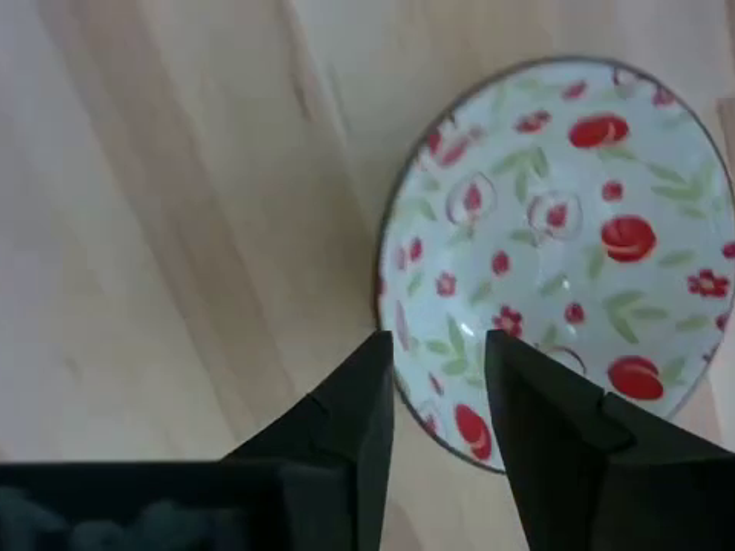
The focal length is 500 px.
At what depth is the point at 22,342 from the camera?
164 mm

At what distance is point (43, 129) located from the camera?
0.16 m

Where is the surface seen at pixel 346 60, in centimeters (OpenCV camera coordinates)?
(-0.7, -7.4, 17.2)

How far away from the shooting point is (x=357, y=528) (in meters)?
0.06

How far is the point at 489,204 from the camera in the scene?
0.17m

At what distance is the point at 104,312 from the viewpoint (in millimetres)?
168

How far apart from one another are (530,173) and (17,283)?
0.553 ft

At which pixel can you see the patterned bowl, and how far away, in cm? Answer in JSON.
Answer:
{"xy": [562, 251], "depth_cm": 17.9}

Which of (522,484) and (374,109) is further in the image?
(374,109)

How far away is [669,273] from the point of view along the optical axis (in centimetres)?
16.2

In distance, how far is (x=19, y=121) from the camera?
156mm

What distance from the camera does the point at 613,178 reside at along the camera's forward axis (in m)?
0.16

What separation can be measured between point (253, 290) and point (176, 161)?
4.9 centimetres

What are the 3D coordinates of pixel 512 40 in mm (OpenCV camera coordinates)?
(55, -88, 182)

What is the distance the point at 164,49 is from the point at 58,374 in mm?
110

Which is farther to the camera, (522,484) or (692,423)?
(692,423)

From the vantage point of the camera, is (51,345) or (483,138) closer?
(483,138)

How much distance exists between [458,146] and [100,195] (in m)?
0.11
